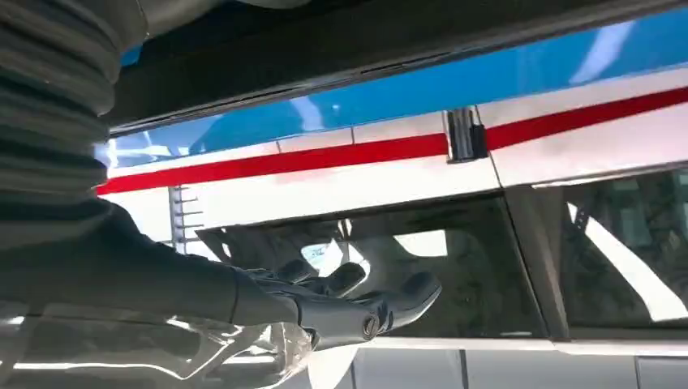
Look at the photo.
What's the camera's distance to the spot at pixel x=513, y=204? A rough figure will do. 34 inches
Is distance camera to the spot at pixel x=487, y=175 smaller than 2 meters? Yes
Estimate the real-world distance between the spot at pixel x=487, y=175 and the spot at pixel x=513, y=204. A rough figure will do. 4 inches
